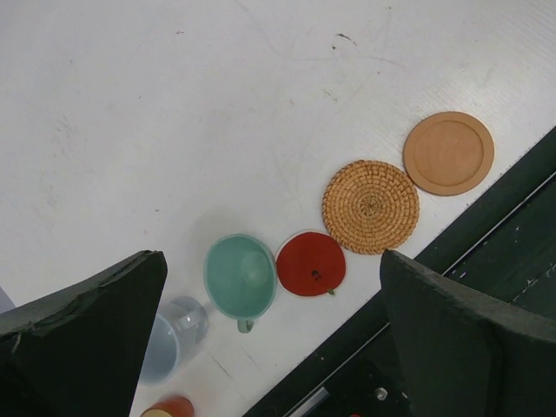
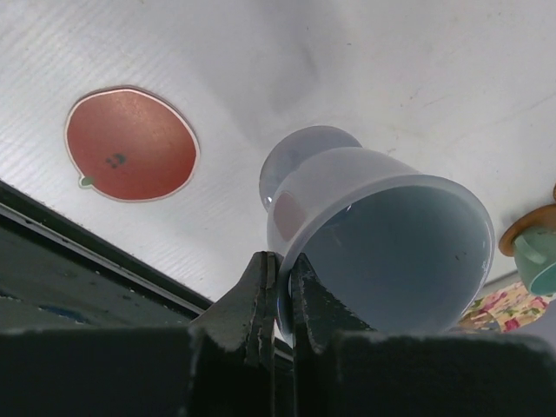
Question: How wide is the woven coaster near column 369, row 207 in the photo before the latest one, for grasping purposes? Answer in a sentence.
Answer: The woven coaster near column 369, row 207 in the photo before the latest one is approximately 10.7 cm in width.

